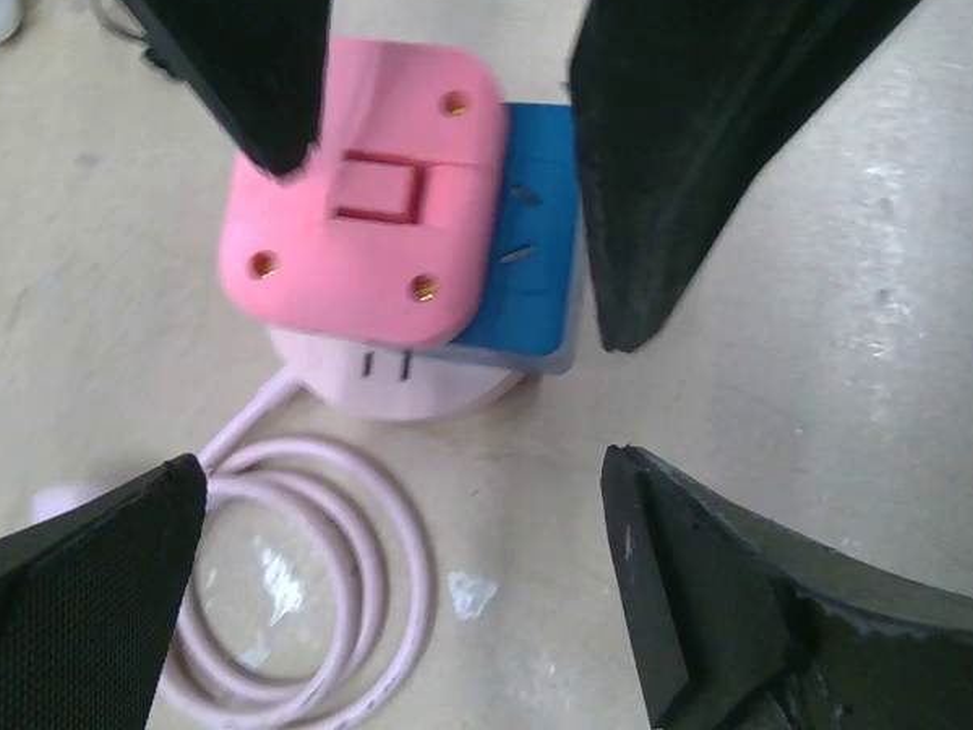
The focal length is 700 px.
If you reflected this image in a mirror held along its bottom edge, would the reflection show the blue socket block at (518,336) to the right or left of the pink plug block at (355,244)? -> right
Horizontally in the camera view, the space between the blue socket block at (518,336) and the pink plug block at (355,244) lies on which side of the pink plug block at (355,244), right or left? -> right
